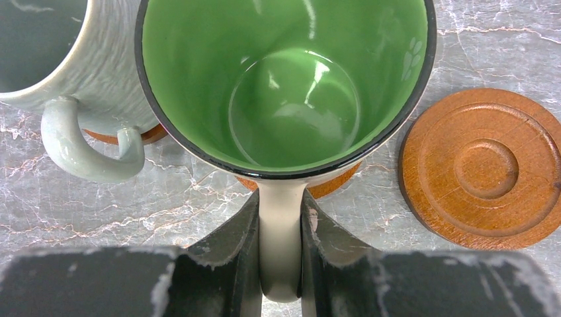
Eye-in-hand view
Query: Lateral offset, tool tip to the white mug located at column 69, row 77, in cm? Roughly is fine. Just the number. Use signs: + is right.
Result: -10
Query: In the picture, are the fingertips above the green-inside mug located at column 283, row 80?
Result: no
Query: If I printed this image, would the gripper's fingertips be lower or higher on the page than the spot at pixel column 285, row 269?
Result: higher
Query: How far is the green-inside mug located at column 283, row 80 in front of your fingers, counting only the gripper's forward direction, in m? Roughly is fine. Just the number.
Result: 0.06
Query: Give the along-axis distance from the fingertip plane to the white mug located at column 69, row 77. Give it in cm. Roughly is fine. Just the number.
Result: 4
